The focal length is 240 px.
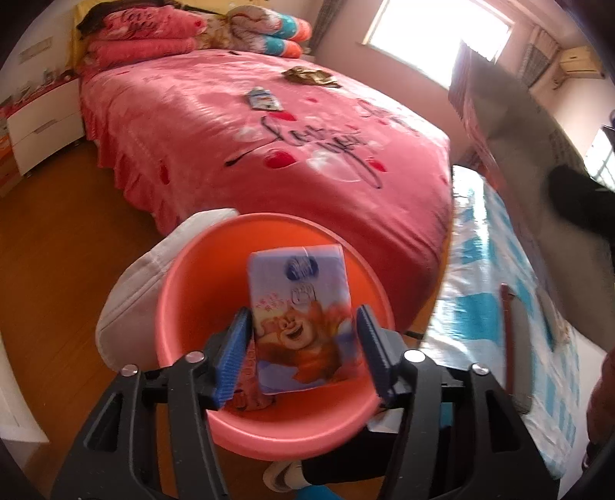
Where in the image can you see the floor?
(57, 250)

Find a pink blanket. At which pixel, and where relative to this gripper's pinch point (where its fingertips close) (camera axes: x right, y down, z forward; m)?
[268,162], offset (-0.057, -0.179, 0.229)

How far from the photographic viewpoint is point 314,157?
0.398 m

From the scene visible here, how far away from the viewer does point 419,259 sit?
32.7cm

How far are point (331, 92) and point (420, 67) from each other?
212.9 cm

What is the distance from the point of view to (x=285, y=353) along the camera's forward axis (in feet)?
0.338

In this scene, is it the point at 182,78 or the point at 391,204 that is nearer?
the point at 391,204

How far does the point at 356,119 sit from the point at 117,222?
955 millimetres

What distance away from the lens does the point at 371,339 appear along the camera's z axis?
0.088m

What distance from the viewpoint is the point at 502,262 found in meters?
0.224

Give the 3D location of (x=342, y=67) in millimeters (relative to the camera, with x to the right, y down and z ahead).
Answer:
(464, -2241, 2204)

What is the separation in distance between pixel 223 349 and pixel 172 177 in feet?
1.561

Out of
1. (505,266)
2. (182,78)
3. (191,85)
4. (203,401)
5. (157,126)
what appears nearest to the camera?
(203,401)

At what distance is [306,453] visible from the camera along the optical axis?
0.396 ft

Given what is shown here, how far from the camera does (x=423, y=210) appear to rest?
42.9 centimetres

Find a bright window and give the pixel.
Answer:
[438,42]

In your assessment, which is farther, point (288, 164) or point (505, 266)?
point (288, 164)

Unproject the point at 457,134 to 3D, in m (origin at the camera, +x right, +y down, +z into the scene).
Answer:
(1.739, -1.321, 2.013)

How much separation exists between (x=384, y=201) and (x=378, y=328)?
0.334 meters

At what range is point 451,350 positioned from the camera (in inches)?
5.71
